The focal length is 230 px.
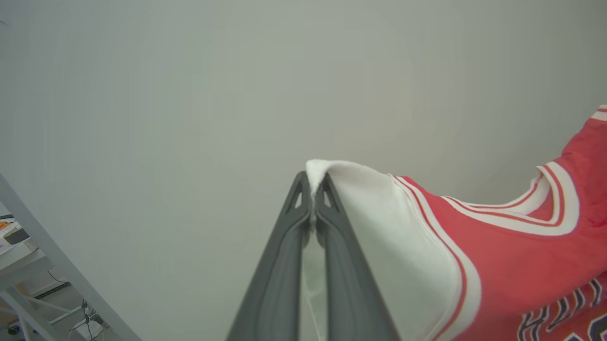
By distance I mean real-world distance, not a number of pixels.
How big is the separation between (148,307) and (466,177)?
0.610m

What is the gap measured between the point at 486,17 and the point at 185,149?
491 millimetres

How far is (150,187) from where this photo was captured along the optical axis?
33.8cm

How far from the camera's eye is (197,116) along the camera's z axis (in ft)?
1.059

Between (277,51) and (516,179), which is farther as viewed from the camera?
(516,179)

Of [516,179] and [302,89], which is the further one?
[516,179]

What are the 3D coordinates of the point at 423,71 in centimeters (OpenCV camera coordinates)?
(18.4, -13.9, 34.6)

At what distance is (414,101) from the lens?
35.6 centimetres

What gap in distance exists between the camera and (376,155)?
368mm

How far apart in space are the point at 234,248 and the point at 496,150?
1.584 feet

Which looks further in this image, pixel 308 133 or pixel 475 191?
pixel 475 191

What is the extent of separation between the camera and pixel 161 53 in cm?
32.2

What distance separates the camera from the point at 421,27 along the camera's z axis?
0.326m

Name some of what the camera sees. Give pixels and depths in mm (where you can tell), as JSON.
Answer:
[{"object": "pale wall", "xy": [237, 95], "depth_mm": 323}, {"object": "garment", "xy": [498, 265]}]

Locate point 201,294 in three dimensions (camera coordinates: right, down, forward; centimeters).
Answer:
(-17.8, 23.3, 40.2)

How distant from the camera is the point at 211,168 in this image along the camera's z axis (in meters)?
0.342

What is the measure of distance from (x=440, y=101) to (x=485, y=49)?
105mm

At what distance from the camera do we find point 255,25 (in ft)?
1.017
